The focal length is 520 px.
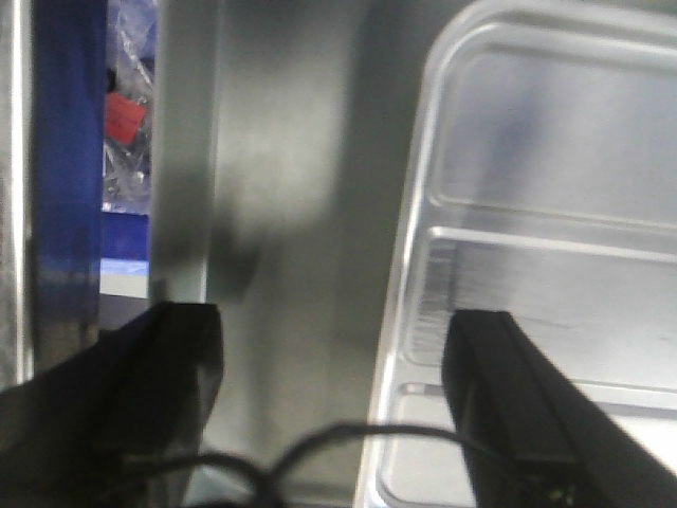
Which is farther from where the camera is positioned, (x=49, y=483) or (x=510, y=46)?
(x=510, y=46)

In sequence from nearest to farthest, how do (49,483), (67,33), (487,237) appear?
(49,483), (67,33), (487,237)

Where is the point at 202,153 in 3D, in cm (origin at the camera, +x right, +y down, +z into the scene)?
(-3.1, -1.9, 13.0)

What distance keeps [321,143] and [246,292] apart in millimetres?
44

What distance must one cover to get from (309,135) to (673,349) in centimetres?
11.4

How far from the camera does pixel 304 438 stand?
15.0 cm

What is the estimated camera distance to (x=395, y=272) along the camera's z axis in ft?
0.44

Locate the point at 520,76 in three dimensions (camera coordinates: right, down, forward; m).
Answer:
(0.046, -0.036, 0.123)

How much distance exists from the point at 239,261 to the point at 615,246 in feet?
0.32

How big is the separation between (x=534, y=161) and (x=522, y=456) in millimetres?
78

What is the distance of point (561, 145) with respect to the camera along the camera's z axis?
0.418 ft

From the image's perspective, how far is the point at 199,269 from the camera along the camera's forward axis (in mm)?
136

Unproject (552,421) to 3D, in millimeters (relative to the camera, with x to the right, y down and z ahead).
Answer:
(33, 28, 77)

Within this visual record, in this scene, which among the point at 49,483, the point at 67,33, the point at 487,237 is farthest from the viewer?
the point at 487,237

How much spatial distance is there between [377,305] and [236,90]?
0.07 meters

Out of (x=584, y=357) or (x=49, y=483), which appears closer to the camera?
(x=49, y=483)

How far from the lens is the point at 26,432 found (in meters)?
0.07

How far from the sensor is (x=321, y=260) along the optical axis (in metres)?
0.14

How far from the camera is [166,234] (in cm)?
12.6

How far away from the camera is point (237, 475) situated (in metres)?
0.15

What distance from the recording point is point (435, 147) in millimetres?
127

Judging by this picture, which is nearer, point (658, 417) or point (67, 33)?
point (67, 33)

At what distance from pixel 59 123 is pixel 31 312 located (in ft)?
0.13
